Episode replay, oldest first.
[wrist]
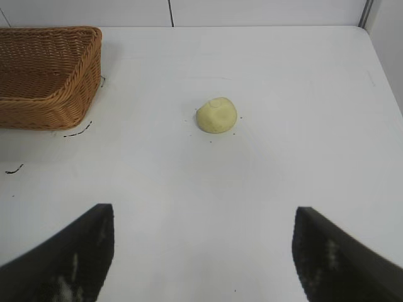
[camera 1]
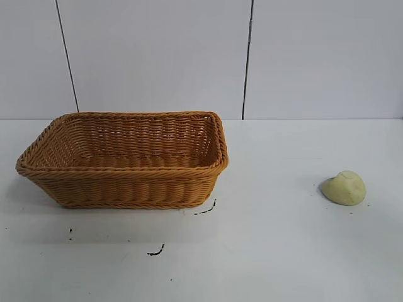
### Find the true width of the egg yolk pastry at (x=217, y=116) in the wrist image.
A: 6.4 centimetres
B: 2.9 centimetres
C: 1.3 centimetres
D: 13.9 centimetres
A

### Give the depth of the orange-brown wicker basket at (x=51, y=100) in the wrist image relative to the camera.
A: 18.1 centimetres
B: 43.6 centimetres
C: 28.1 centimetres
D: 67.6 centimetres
B

